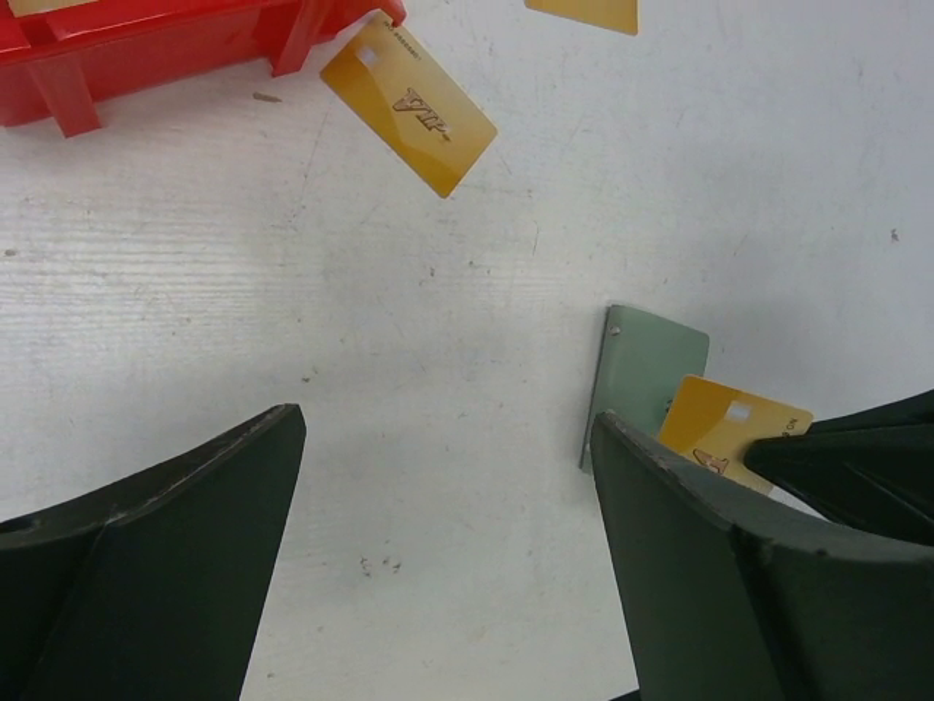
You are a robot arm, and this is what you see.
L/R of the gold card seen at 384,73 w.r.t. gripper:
left
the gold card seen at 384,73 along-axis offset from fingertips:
21 cm
